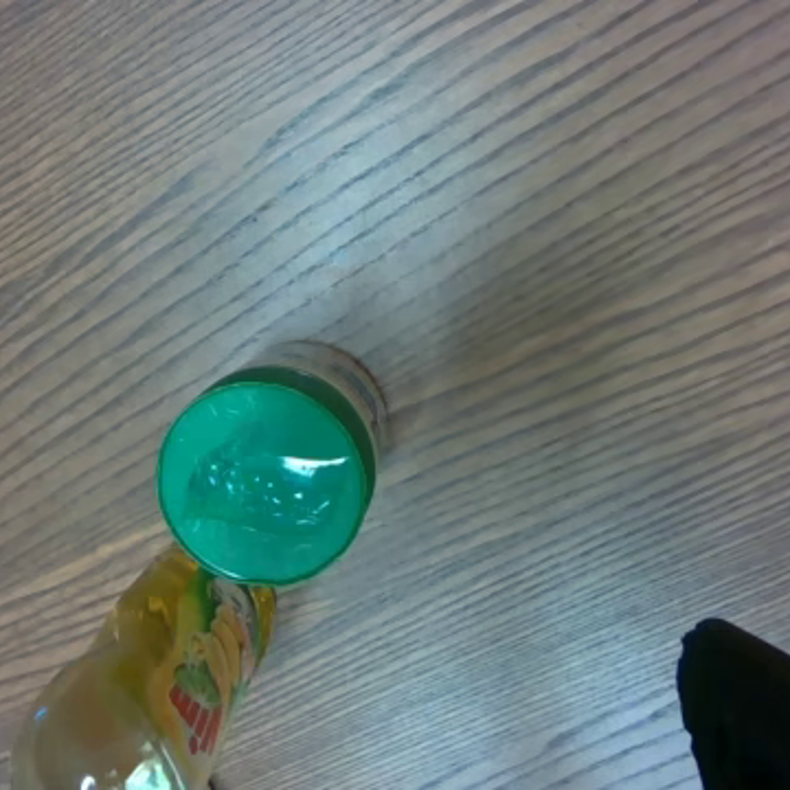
The sideways correction needed to align the end effector with the green-lidded jar is 2.1 cm left.
The camera sees the green-lidded jar at a depth of 20.9 cm.
